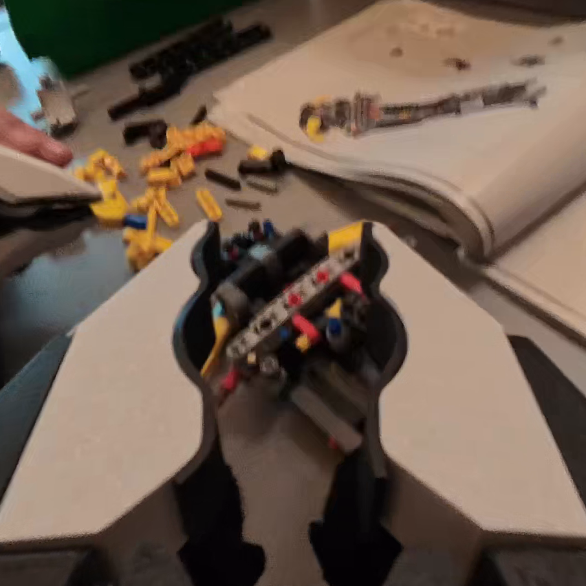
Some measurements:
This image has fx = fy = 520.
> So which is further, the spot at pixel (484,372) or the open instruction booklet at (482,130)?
The open instruction booklet at (482,130).
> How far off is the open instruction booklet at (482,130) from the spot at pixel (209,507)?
0.234 meters.
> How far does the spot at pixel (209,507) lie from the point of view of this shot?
0.078 meters.
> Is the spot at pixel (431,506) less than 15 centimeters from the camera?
Yep.
